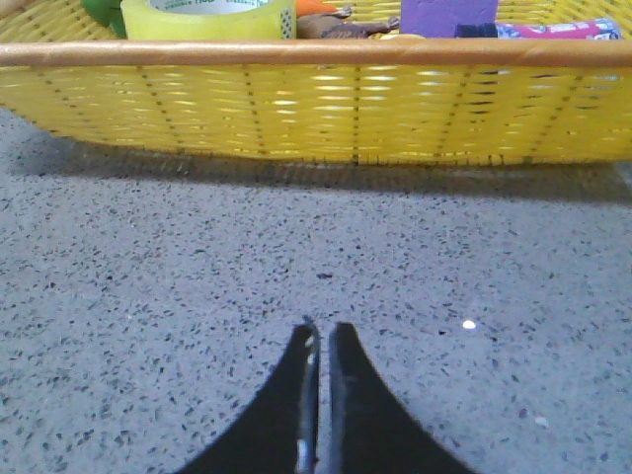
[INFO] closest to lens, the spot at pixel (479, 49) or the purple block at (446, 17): spot at pixel (479, 49)
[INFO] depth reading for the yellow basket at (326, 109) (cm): 21.2
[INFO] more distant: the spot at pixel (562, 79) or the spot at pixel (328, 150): spot at pixel (328, 150)
